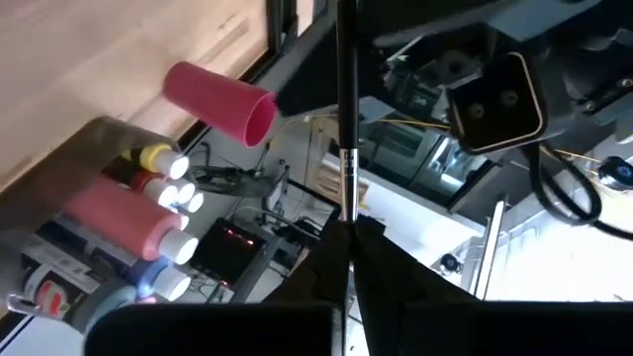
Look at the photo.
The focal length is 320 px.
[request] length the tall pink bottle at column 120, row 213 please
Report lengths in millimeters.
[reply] I'd say 118 millimeters.
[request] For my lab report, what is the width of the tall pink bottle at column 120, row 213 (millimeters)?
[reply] Around 47 millimeters, I'd say.
